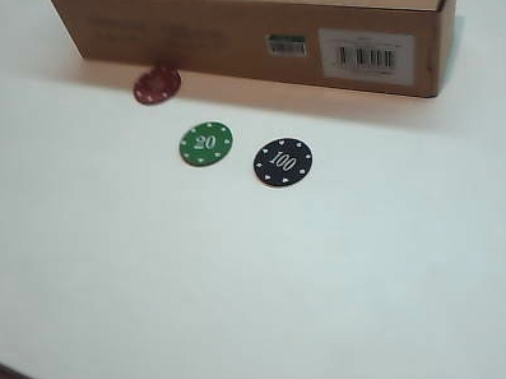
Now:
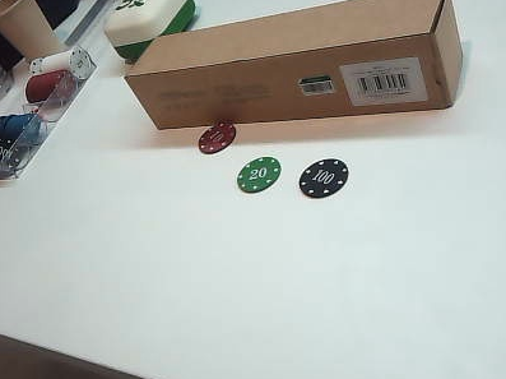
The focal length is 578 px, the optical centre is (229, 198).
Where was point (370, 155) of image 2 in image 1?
[339, 141]
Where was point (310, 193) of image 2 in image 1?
[266, 179]
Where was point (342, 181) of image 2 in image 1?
[304, 170]
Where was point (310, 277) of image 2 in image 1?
[259, 289]
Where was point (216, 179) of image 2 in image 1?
[152, 140]
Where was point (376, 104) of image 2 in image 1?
[352, 78]
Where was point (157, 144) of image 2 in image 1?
[81, 79]
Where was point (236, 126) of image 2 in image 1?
[181, 74]
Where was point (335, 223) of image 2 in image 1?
[293, 224]
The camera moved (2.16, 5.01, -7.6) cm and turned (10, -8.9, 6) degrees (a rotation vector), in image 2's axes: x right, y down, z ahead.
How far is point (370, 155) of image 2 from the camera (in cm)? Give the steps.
In image 1: (339, 141)
Lens distortion: small
With the camera's turn undone = (339, 141) rotated by (-10, 8.9, -6) degrees = (434, 225)
Disparity in y = 225 - 155 = 70 px
Pixels from centre = 225 - 198 = 27 px
Depth = (focal length · move down - pixels from centre · move ahead) / disparity = (578 · 5.01 - 27 · (-7.6)) / 70 = (2895.78 - (-205.2)) / 70 = 3100.98 / 70 = 44.3 cm
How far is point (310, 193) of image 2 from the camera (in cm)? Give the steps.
In image 1: (266, 179)
Lens distortion: small
With the camera's turn undone = (266, 179) rotated by (-10, 8.9, -6) degrees = (362, 272)
Disparity in y = 272 - 193 = 79 px
Pixels from centre = 272 - 198 = 74 px
Depth = (focal length · move down - pixels from centre · move ahead) / disparity = (578 · 5.01 - 74 · (-7.6)) / 79 = (2895.78 - (-562.4)) / 79 = 3458.18 / 79 = 43.8 cm
